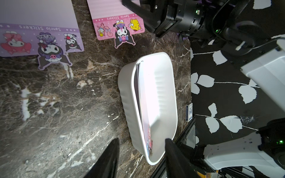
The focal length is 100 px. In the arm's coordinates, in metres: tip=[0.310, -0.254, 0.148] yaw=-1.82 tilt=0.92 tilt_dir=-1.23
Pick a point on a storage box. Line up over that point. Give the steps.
Storage box: at (127, 98)
Going straight down, the gripper lands at: (87, 115)
Offset right in the image ≈ 0.062 m
Offset up in the image ≈ 0.026 m
Image right, in the arm's axes = (cos(yaw), sin(yaw)) = (cos(-1.82), sin(-1.82)) = (-0.247, -0.969)
Image up, in the arm's axes = (-sin(yaw), cos(yaw)) = (0.969, -0.247)
Move = offset right × image right + offset up × image up = 0.062 × (-0.247, -0.969) + 0.026 × (0.969, -0.247) = (0.010, -0.067) m
Target = tip + move = (0.310, -0.254) + (0.010, -0.067) = (0.320, -0.321) m
Distance to move = √(0.010² + (-0.067)²) = 0.068 m
Lined up already (within 0.02 m)? 0.068 ≥ 0.02, so no
